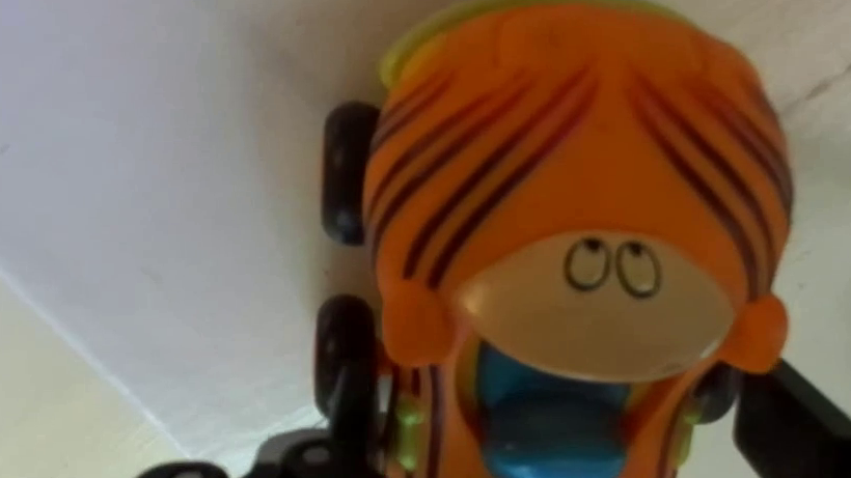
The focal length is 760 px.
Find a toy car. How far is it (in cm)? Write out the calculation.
Position in the image: (557, 188)
Endpoints: (372, 260), (771, 281)
Apparent size = √((771 - 372)² + (281 - 260)²) = 400 px
Actual size ≈ 6.5 cm
Distance = focal length × actual size / apparent size = 760 × 6.5 / 400 = 12.3 cm
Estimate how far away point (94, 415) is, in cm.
41.8
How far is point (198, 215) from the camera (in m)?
0.173
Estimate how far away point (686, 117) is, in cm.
11.9
